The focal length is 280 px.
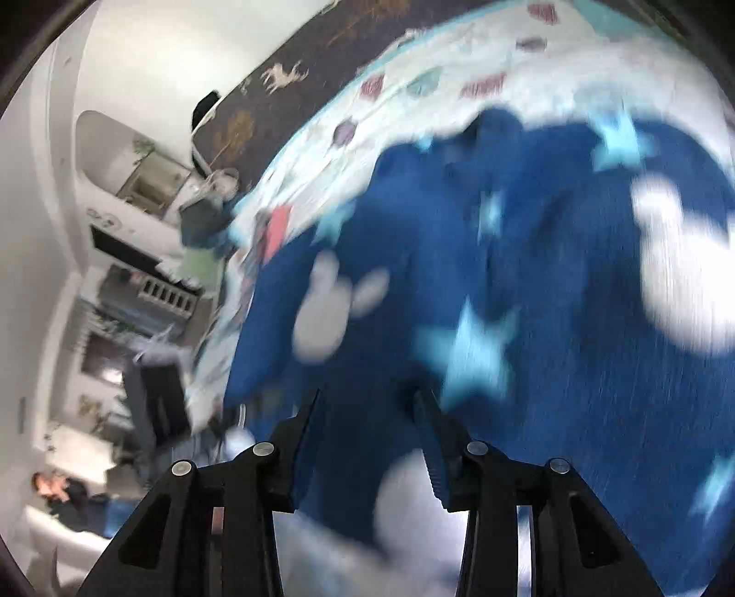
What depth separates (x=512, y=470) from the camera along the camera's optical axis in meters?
0.064

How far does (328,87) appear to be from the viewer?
70.4 centimetres

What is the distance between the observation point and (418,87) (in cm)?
48.8

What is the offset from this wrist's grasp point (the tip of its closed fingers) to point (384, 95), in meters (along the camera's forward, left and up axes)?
(0.418, -0.037, 0.611)

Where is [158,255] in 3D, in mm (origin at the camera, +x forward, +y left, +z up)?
(2500, 2401, 762)

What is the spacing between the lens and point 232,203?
1.099m

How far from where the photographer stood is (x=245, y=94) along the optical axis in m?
0.867

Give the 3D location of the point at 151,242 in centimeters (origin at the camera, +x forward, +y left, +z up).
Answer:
(231.3, 236.1, 87.1)

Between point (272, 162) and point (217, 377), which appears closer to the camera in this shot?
point (217, 377)

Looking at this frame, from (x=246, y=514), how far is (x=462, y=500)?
0.055 m

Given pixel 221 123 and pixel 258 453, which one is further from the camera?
pixel 221 123

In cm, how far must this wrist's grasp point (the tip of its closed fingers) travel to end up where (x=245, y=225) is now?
105.5

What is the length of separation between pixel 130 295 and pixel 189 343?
1151 millimetres

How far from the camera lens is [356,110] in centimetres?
60.9

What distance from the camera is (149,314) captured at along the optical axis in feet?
10.147

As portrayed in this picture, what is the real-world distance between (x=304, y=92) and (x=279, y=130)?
0.190m

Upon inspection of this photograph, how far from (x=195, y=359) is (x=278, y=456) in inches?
42.64

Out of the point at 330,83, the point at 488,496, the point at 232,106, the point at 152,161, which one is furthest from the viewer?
the point at 152,161

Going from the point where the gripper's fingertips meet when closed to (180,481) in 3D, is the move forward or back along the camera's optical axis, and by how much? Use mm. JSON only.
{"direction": "back", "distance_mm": 71}

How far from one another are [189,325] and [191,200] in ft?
10.384

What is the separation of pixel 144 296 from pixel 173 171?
5.765 ft

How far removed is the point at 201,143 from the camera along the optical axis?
1.050 metres

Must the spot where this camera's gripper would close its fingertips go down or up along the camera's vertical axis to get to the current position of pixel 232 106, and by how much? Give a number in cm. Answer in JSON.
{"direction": "up", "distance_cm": 103.6}

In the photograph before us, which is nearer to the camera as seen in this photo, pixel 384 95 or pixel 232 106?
pixel 384 95

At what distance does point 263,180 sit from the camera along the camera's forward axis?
972 mm

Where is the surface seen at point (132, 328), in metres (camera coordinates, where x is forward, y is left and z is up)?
(3.243, 3.659, -0.084)

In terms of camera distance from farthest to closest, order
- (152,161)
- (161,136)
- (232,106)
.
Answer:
(152,161) → (161,136) → (232,106)
